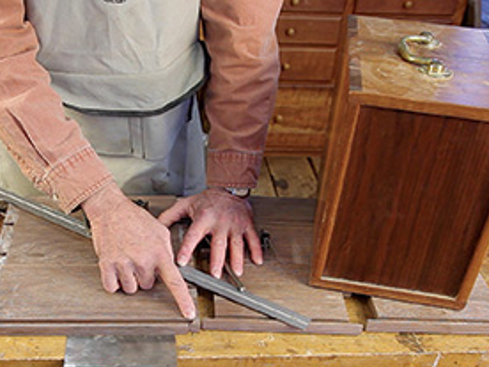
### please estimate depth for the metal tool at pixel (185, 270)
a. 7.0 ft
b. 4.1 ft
b.

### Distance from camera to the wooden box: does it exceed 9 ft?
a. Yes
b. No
b.

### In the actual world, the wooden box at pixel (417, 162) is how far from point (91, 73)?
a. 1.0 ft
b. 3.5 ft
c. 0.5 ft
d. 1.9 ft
d.

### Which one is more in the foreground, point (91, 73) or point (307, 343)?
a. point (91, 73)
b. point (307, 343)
b.

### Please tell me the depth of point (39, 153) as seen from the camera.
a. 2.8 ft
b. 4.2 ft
b.

